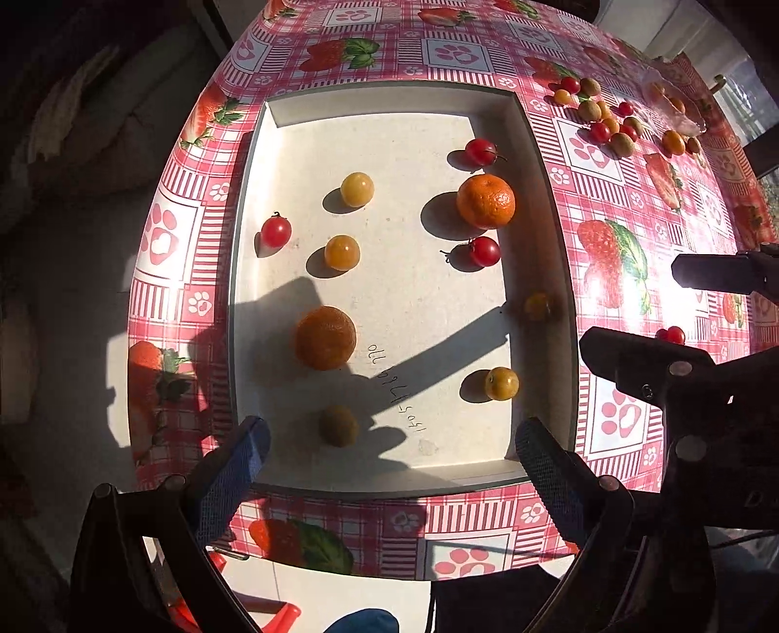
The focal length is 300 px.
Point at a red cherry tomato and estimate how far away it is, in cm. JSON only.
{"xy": [485, 251], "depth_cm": 18.1}
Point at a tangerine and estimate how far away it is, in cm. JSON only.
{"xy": [485, 196], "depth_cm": 16.7}
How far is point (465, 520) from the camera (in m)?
0.183
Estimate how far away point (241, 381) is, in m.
0.172
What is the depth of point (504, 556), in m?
0.177
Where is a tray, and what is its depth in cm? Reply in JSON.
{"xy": [434, 324], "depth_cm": 19.3}
